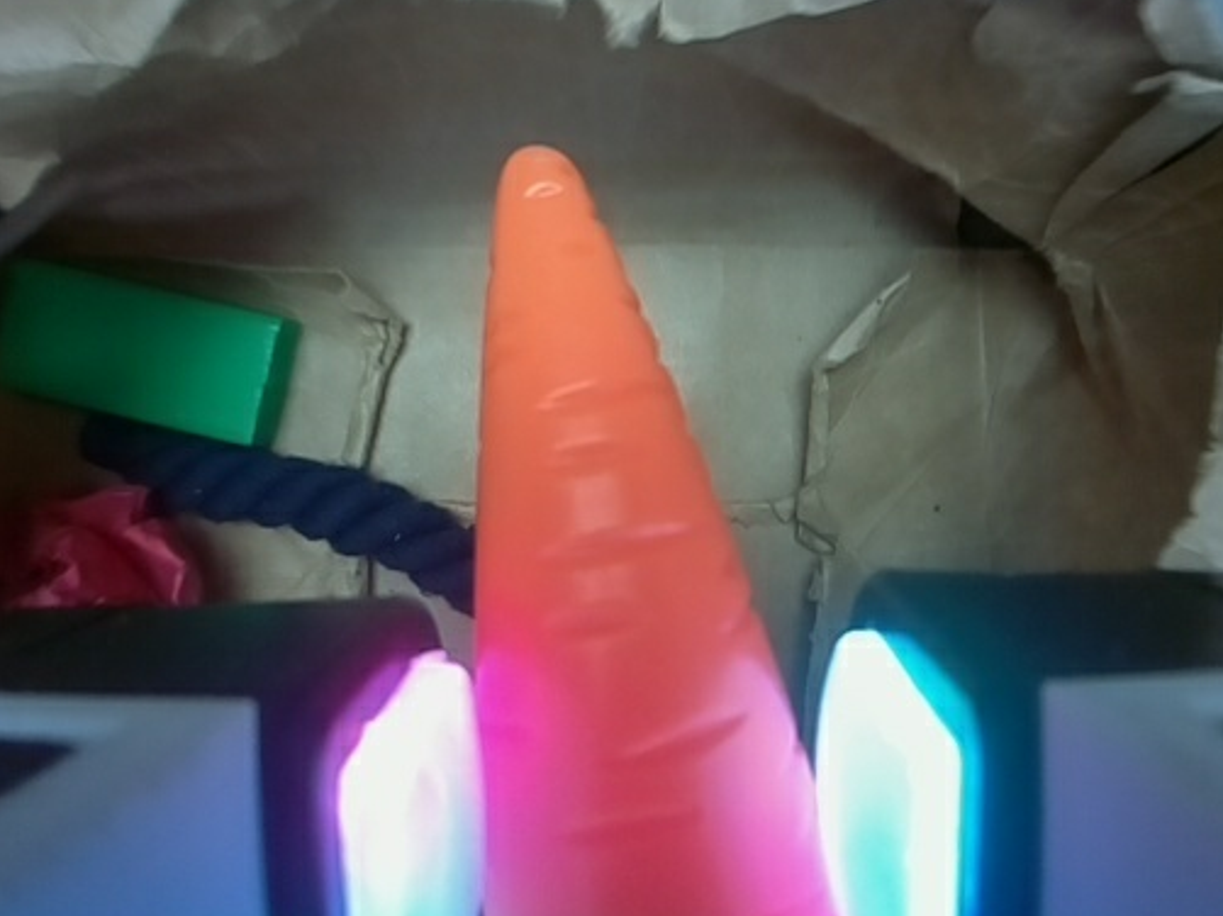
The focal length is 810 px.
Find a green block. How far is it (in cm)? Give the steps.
Location: (93, 342)
Edge pixels: (0, 320), (285, 386)
Apparent size = √((285 - 0)² + (386 - 320)²) = 293 px
Real size ≈ 6.2 cm
Depth = focal length · real size / apparent size = 810 · 6.2 / 293 = 17.1 cm
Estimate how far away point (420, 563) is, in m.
0.173
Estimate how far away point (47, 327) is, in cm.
16.6
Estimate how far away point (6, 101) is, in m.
0.094
